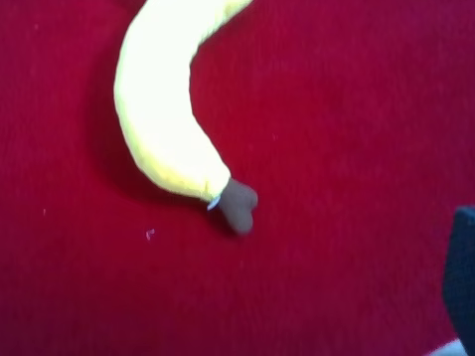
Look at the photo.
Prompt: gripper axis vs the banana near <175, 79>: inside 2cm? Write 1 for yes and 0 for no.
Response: 0

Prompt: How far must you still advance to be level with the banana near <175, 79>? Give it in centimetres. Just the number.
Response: 24.2

